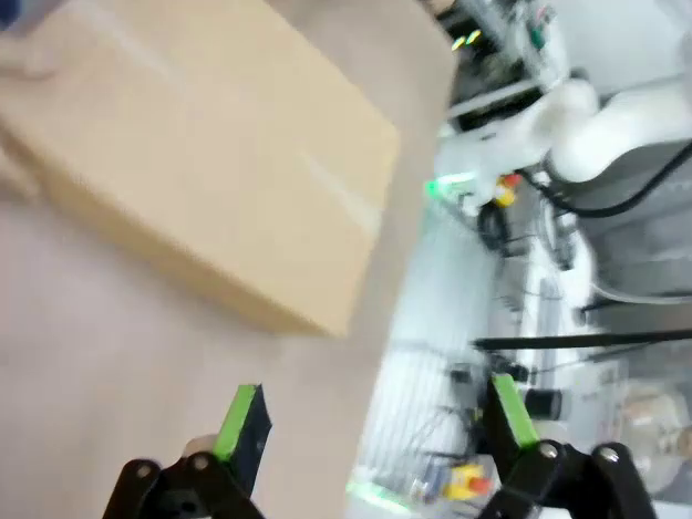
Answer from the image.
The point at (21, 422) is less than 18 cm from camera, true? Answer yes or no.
No.
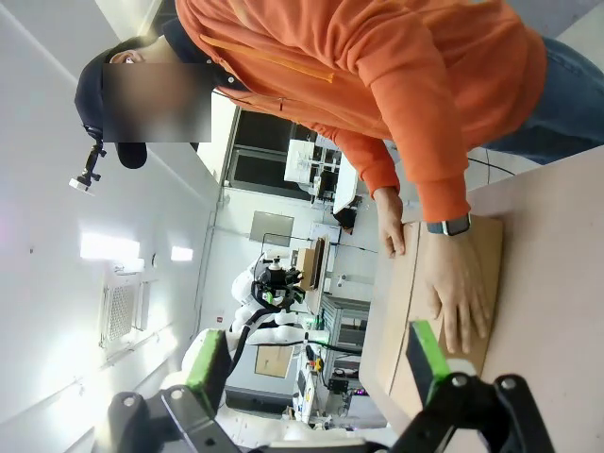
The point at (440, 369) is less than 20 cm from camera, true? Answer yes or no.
Yes.
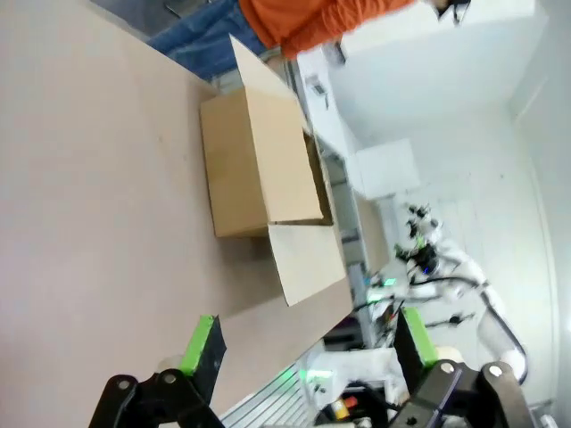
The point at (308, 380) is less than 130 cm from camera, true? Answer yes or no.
Yes.
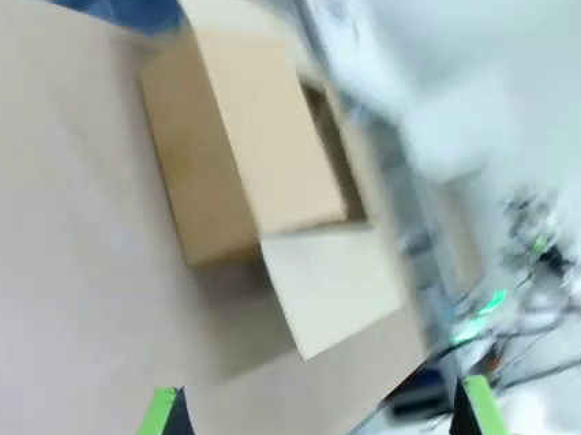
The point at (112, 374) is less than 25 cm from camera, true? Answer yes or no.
No.
